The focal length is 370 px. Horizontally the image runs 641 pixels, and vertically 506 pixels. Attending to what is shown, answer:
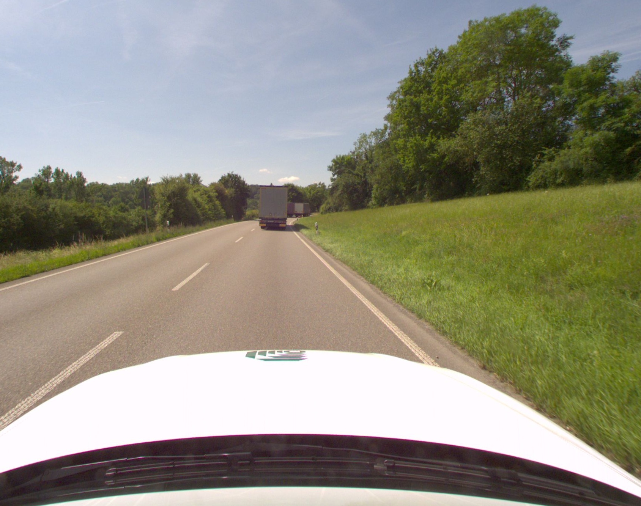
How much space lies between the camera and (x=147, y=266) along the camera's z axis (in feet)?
33.1

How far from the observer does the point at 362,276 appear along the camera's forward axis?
9099 millimetres

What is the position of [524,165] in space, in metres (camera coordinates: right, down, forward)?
(18.30, -8.08, 35.91)

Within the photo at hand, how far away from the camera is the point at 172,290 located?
7127 mm

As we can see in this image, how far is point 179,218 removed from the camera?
31874mm

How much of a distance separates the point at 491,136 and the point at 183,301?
3605 cm

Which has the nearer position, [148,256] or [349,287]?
[349,287]

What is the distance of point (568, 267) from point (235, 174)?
6218 centimetres

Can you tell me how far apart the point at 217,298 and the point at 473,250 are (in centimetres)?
719

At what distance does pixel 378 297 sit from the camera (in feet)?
22.7

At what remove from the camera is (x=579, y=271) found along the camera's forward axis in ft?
23.6

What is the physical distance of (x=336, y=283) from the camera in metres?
8.27

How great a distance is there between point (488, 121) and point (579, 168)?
26.4 ft

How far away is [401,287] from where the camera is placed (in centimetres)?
707

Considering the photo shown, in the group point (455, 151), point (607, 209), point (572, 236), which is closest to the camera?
point (572, 236)

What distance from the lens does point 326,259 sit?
12531mm

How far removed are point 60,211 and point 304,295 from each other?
53831 mm

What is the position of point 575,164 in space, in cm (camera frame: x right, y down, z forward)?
(1798, -648, 2868)

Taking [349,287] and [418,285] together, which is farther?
[349,287]

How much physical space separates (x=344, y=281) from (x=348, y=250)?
5.05 metres

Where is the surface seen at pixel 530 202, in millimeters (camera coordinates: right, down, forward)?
(8621, -2189, 16674)

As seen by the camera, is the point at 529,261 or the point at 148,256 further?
the point at 148,256

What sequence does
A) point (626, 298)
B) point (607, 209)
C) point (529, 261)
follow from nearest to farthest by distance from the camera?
1. point (626, 298)
2. point (529, 261)
3. point (607, 209)
